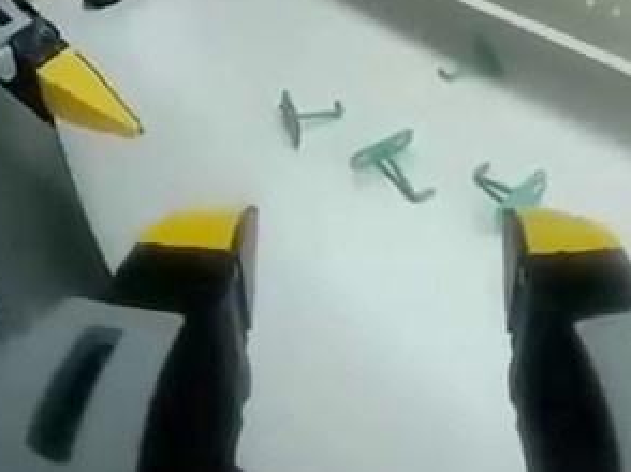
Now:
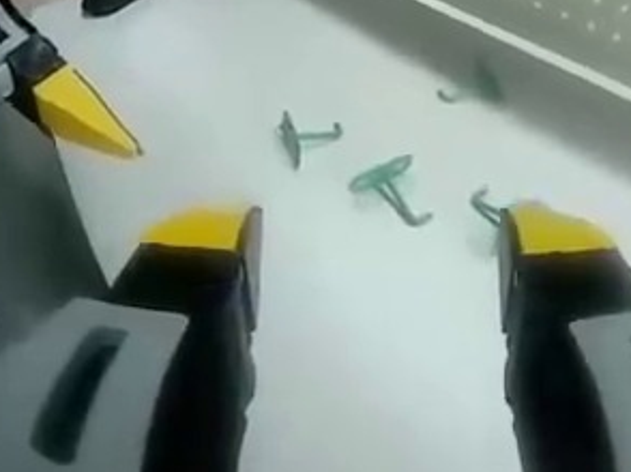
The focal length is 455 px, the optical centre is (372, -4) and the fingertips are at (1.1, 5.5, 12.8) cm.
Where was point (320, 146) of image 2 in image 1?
[321, 125]
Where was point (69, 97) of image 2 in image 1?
[72, 78]
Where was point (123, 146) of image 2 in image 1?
[125, 125]
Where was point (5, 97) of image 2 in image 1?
[7, 82]
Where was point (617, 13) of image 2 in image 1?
out of view
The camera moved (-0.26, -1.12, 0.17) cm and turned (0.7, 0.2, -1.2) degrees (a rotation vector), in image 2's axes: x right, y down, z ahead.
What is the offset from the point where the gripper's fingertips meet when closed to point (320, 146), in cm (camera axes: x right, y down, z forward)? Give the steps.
Match in image 1: (321, 125)
Lens distortion: too large to triangulate
Estimated depth ≈ 30.3 cm
Right of the camera ≈ -3.6 cm
Down from the camera ≈ 10.5 cm
From the fingertips = (right, down, depth) − fingertips = (-3.6, 10.5, 30.3) − (1.1, 5.5, 12.8) = (-4.7, 5.0, 17.5) cm
Would closing now pinch that exact spot? no
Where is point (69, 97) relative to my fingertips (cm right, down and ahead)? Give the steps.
Match in image 1: (72, 78)
Lens distortion: too large to triangulate
Estimated depth ≈ 16.1 cm
Right of the camera ≈ -13.1 cm
Down from the camera ≈ 4.4 cm
From the fingertips = (right, down, depth) − fingertips = (-13.1, 4.4, 16.1) − (1.1, 5.5, 12.8) = (-14.2, -1.1, 3.3) cm
Would closing now pinch that exact spot? no
